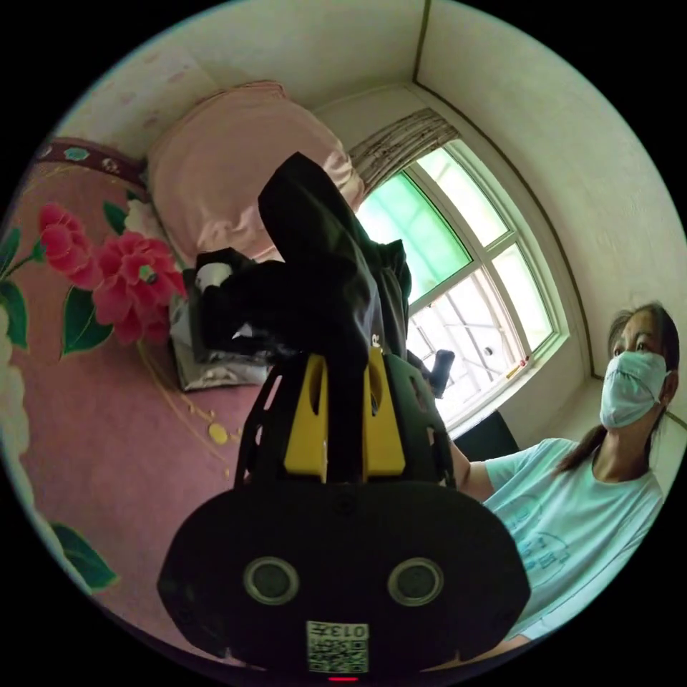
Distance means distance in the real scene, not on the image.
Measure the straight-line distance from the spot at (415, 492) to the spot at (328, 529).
approximately 0.026 m
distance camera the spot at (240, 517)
approximately 0.039 m
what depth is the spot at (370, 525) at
approximately 0.040 m
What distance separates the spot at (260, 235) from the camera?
approximately 0.758 m
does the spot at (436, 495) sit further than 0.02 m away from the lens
yes
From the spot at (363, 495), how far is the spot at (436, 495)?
approximately 0.021 m
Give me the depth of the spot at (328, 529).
approximately 0.039 m
